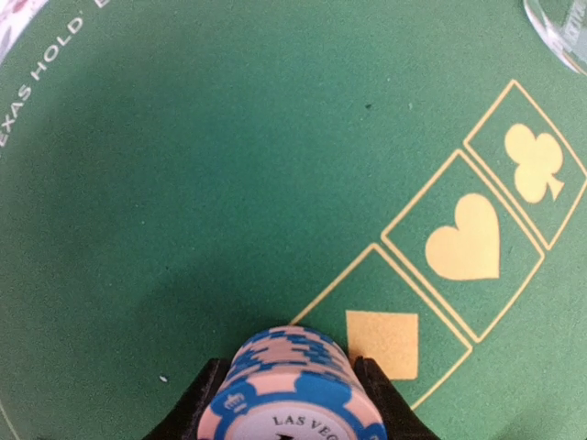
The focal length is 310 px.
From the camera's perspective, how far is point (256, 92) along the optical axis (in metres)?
0.10

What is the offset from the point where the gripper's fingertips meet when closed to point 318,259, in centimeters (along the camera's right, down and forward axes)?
(0.8, -3.8, 0.3)

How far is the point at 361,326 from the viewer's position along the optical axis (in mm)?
94

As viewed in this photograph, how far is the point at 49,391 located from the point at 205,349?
93 millimetres

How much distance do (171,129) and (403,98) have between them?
0.268ft

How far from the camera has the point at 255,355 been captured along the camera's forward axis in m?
0.07

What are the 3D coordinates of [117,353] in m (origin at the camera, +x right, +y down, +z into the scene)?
(-0.066, 0.052, 0.099)

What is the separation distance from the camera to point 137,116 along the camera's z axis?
104 mm

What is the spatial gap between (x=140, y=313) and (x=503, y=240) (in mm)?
131

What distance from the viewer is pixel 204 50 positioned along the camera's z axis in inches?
4.08

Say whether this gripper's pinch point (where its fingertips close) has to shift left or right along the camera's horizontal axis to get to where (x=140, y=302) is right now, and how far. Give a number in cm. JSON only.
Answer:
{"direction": "left", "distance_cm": 5.4}

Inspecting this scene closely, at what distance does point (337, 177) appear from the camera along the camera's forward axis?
9.8cm

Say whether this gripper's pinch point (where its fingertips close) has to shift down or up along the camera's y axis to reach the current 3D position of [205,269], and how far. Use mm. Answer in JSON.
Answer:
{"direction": "up", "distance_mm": 35}

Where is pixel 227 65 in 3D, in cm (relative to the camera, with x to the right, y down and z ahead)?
(-2.3, -5.4, 10.3)

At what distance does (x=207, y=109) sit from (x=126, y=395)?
11.4 centimetres

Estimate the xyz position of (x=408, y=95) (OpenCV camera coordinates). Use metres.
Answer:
(0.041, -0.042, 0.098)

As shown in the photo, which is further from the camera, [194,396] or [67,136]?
[67,136]

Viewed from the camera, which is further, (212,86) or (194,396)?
(212,86)

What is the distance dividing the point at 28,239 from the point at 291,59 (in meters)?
0.13

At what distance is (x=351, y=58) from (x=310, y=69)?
1.6 centimetres

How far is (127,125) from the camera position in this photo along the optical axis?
10.4 cm

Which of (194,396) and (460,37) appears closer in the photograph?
(194,396)

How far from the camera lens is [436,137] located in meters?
0.10

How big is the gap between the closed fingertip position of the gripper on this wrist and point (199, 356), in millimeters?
32

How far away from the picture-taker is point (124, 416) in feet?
0.32
